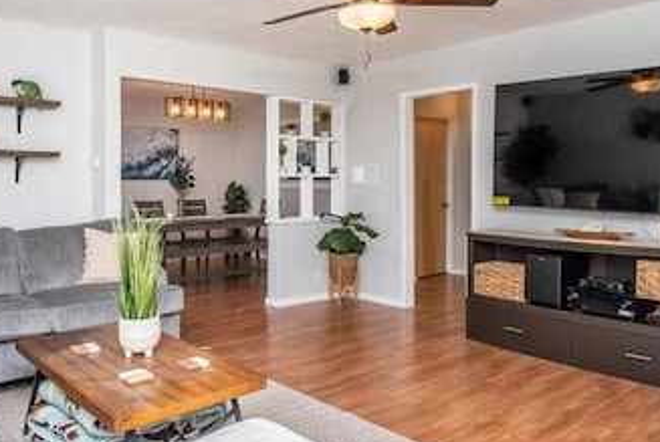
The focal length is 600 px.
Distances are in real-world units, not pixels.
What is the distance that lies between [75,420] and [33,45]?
10.6 ft

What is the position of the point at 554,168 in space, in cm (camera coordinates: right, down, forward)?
(162, -39, 449)

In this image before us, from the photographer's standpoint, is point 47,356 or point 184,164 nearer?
point 47,356

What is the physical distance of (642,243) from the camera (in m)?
3.91

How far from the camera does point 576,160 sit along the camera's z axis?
4.36 meters

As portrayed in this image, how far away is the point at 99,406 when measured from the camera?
6.84 feet

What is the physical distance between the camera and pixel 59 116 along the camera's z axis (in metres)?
4.67

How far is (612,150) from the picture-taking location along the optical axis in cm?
417

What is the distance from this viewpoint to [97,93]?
4.68 m

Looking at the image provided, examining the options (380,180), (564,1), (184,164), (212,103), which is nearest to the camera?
(564,1)

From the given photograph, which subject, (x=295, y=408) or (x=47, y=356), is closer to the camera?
(x=47, y=356)

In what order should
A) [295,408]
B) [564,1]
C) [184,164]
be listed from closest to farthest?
1. [295,408]
2. [564,1]
3. [184,164]

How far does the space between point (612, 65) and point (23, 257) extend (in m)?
4.29

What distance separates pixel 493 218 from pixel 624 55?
154cm

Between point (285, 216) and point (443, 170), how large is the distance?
2.70m

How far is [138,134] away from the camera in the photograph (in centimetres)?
903

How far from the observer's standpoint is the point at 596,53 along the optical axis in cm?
442

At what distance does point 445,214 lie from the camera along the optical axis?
7.92 m

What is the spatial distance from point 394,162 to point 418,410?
3.11m

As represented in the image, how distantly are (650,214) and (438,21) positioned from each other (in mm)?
1969

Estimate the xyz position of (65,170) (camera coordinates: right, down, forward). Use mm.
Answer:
(-2149, -412, 4742)

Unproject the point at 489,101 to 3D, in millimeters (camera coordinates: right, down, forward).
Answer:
(1308, -994, 5074)

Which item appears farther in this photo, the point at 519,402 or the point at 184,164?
the point at 184,164
